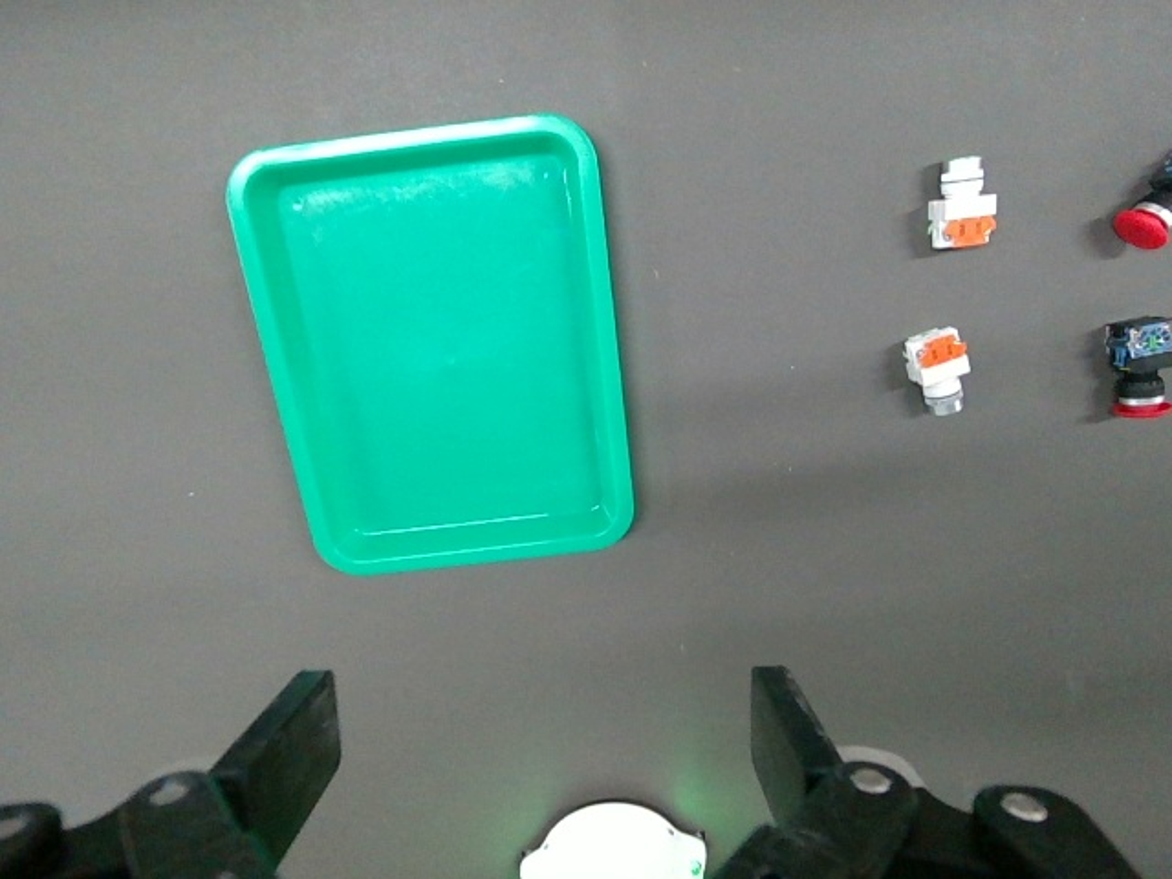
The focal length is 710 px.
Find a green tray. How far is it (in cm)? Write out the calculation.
Position in the image: (440, 348)
Edge pixels: (406, 130), (460, 565)
Span in pixels = √((460 - 406)² + (565 - 130)²) = 438 px
Real span ≈ 33.5 cm
Distance = focal length × real span / span in pixels = 710 × 33.5 / 438 = 54.3 cm
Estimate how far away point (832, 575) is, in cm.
62.7
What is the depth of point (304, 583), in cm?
62.4
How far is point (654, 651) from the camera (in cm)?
64.8
